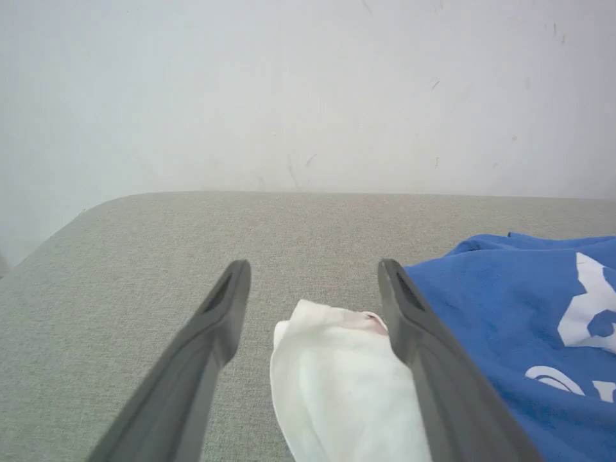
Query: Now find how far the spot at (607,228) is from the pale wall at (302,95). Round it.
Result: 45 cm
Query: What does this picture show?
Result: Two dark gripper fingers reach over a white cloth, with a blue cloth bearing white markings beside it on a grey surface.
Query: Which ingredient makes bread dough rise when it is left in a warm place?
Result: Yeast
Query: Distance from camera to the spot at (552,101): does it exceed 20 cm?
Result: Yes
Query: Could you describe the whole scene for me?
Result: A plain grey surface stretches back to a pale wall. A white piece of fabric lies near the bottom centre, between two dark gripper fingers, and a crumpled blue fabric with white shapes on it lies to the right. The left side of the surface is empty.
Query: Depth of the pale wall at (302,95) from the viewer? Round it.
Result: 52 cm
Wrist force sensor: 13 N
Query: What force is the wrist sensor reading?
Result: The wrist force sensor reads 13 N.
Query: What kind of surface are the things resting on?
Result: A flat, grey, fabric-like surface
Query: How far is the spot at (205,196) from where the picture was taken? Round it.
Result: 45 cm
